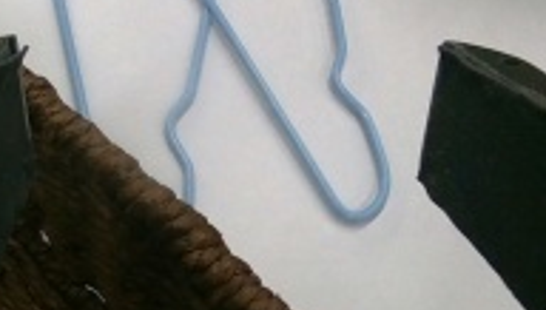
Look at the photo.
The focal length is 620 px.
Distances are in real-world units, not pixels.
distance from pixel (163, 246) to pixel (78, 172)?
0.028 m
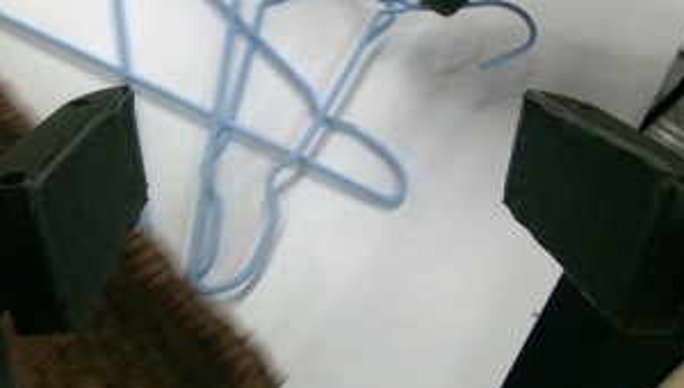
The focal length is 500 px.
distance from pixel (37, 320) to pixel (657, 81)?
0.438 m
